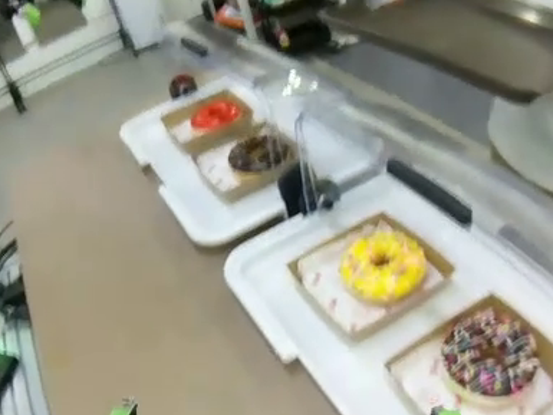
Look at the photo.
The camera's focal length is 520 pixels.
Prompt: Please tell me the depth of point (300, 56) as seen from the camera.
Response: approximately 324.9 centimeters

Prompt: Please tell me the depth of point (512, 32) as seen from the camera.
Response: approximately 65.2 centimeters

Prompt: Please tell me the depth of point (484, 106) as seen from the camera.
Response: approximately 239.2 centimeters

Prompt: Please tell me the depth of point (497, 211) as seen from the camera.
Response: approximately 37.8 centimeters

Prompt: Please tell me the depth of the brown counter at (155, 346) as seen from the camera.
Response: approximately 57.3 centimeters

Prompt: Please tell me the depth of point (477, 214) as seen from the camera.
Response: approximately 37.1 centimeters

